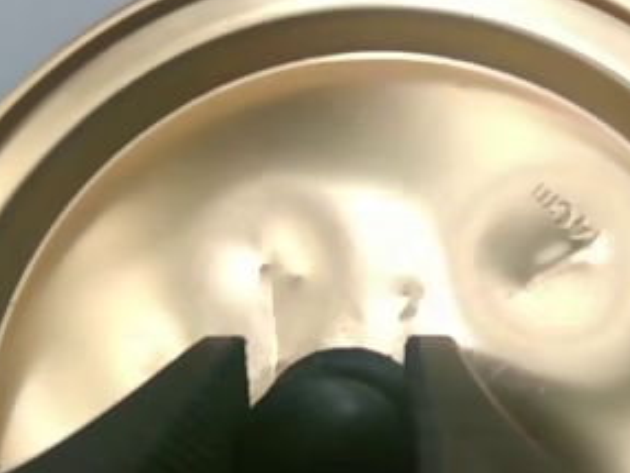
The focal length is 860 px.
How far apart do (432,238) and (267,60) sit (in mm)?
42

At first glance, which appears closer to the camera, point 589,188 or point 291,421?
point 291,421

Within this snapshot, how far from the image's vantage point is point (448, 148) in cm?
14.0

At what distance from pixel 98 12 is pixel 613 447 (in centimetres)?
28.8

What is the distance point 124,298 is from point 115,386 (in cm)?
1.4

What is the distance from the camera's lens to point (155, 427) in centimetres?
9.2

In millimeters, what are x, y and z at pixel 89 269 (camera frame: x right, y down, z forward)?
(-37, 5, 149)

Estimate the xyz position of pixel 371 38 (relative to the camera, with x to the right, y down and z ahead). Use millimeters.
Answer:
(10, -34, 144)

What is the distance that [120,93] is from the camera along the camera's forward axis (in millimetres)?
147

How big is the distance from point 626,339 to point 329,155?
5.7 cm

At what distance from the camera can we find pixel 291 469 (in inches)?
4.46

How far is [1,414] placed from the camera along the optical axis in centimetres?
15.0

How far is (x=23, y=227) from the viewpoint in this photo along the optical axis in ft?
0.49

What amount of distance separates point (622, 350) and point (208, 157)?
2.96 inches

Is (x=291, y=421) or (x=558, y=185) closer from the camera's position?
(x=291, y=421)

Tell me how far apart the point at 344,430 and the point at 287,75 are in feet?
0.21

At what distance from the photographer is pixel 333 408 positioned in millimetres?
112

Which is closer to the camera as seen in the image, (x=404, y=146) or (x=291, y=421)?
(x=291, y=421)

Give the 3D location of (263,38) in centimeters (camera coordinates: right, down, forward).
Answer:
(-0.9, -3.4, 14.6)

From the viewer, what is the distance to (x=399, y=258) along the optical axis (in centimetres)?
13.9

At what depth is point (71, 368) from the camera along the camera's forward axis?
146 mm
